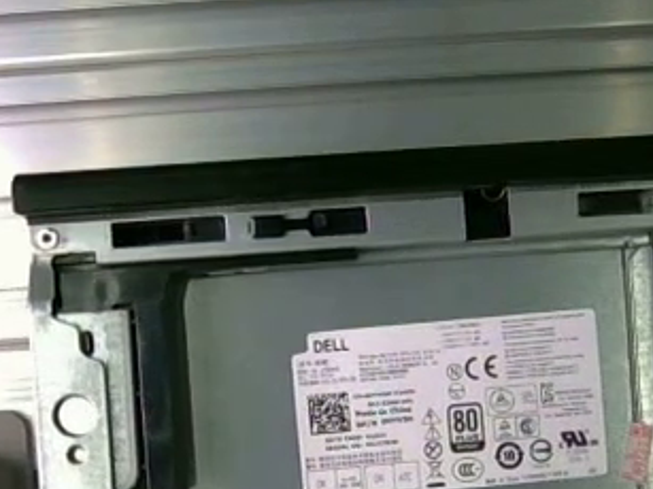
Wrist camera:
Between the point at (x=598, y=103) and the point at (x=271, y=283), which is further from where the shot was taken? -> The point at (x=598, y=103).
Distance of the point at (x=13, y=120) from the lens? A rough figure will do. -> Approx. 38 centimeters.
What's the depth of the point at (x=528, y=137) in this frame? A rough figure will do. -> Approx. 38 centimeters.
I'd like the distance from the camera to the point at (x=454, y=451). A rough figure will do. -> Approx. 21 centimeters.
Camera-to-point at (x=405, y=79) range? A rough figure will do. -> Approx. 38 centimeters.
Q: distance between the point at (x=271, y=283) and the point at (x=424, y=413)? A rough figure will do. -> Approx. 5 centimeters.
Please report the distance between the lens and the point at (x=424, y=413). A rough figure will do. -> Approx. 21 centimeters.
